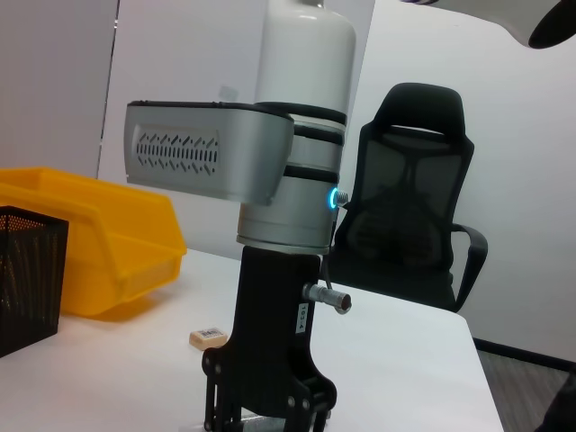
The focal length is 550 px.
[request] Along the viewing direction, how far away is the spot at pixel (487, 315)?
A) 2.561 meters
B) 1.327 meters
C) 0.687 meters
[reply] A
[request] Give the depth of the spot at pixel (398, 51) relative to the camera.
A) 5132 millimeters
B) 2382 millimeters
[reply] B
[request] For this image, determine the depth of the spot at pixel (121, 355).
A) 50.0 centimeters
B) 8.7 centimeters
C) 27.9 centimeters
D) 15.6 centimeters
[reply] A
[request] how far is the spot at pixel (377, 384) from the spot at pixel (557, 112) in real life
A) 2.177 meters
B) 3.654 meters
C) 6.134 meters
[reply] A
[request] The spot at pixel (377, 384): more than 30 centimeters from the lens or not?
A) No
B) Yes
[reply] B
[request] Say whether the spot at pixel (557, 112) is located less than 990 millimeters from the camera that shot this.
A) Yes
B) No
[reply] B
